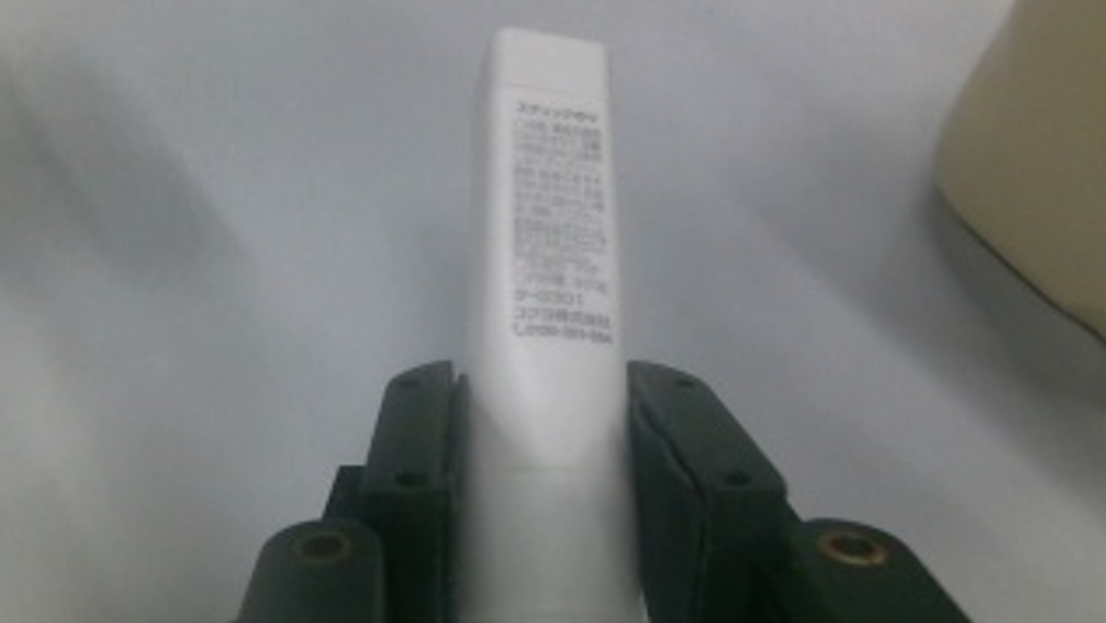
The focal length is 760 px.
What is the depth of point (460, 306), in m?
0.17
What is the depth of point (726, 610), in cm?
7.0
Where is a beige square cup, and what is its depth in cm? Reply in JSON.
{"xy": [1076, 138], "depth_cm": 12.4}
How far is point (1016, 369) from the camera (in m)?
0.15
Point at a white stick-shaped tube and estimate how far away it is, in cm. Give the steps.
Location: (547, 568)
Edge pixels: (474, 334), (621, 334)
Apparent span = 621 - 474 = 147 px
Physical span: about 1.6 cm
Distance = focal length * physical span / apparent span = 760 * 1.6 / 147 = 8.3 cm
